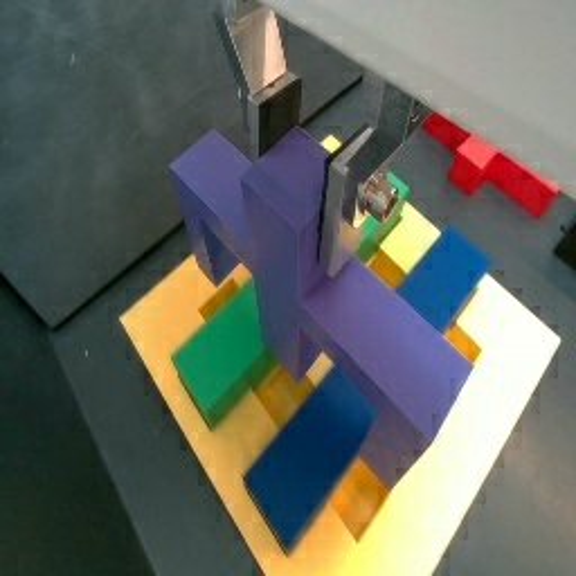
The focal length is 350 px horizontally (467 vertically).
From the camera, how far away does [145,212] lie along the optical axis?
1.125 ft

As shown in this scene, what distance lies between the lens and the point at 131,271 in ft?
1.136

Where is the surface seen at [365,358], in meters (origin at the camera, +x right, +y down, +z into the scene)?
(0.032, 0.020, 0.135)

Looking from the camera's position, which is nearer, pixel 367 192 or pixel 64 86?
pixel 367 192

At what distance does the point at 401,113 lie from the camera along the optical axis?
97 mm

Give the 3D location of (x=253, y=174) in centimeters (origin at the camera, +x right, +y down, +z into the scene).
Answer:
(-1.0, -3.2, 13.1)

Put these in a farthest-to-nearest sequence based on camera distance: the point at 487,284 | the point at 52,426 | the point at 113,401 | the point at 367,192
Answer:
the point at 113,401, the point at 487,284, the point at 52,426, the point at 367,192

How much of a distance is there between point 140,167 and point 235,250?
0.689 feet

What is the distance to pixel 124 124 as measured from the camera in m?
0.327

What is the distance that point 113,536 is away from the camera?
0.760ft

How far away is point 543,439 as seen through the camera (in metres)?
0.274

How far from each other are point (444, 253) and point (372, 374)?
14.9 centimetres

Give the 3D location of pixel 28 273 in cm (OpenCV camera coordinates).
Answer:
(-21.7, -1.1, 30.0)

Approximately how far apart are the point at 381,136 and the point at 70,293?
1.008 feet

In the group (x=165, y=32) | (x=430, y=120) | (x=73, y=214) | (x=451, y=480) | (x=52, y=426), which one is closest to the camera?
(x=451, y=480)

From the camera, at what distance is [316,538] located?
20.1 cm

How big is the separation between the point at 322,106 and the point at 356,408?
1.096ft

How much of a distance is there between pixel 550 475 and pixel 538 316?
10.9 cm

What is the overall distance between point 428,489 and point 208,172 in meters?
0.188

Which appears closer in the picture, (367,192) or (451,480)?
(367,192)

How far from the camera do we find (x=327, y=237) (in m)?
0.126

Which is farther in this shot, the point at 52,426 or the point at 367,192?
the point at 52,426

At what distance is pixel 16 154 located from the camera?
0.289 meters
